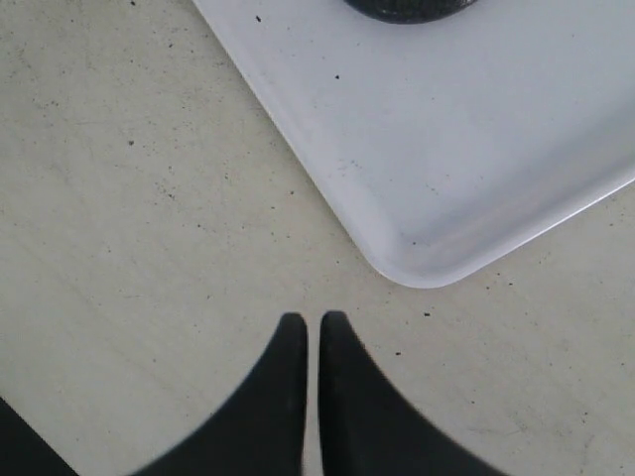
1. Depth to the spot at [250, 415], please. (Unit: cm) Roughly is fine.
~7 cm
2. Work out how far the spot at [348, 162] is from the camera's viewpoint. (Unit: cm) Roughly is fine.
~24 cm
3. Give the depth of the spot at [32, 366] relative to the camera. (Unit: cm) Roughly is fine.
~29 cm
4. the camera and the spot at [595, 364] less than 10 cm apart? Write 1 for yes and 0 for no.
0
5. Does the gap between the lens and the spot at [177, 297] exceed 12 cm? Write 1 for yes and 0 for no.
1
